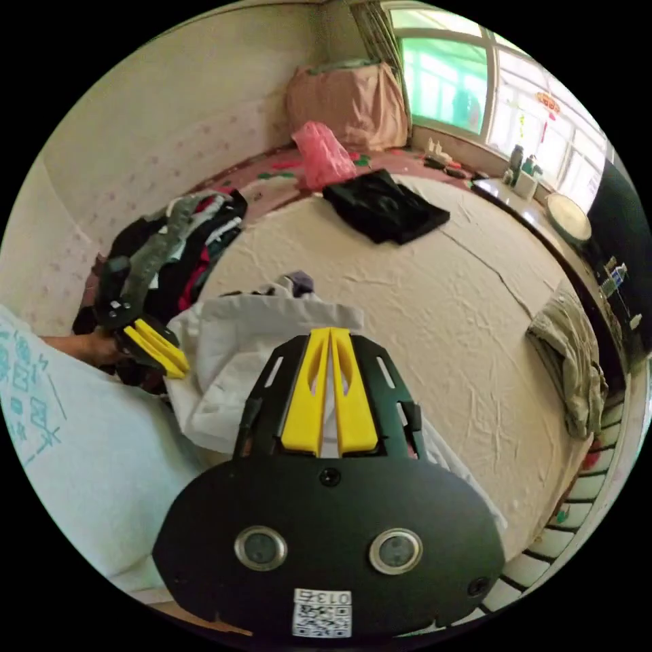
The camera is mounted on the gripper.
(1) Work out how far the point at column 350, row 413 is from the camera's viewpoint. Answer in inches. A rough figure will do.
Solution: 3
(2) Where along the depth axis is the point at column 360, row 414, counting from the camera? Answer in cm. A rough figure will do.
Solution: 7
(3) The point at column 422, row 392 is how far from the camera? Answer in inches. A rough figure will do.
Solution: 12
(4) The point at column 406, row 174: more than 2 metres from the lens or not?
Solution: no
